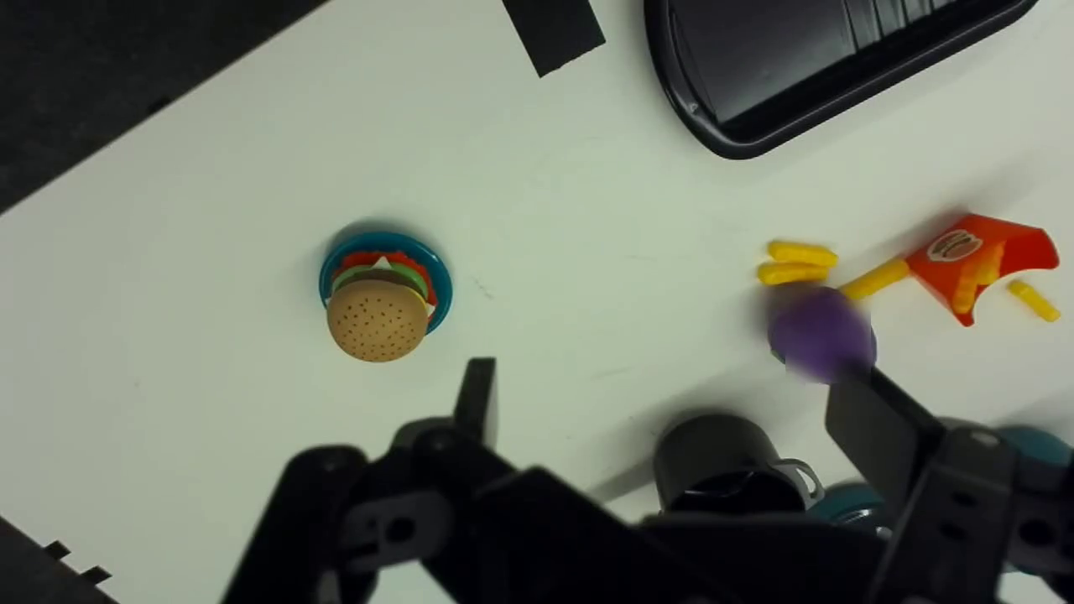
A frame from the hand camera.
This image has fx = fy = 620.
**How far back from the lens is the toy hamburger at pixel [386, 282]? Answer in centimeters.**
Approx. 42 cm.

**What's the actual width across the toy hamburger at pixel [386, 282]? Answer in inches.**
Approx. 4 in.

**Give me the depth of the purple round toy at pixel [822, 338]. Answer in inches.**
Approx. 18 in.

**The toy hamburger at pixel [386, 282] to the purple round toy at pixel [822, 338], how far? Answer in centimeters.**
Approx. 32 cm.

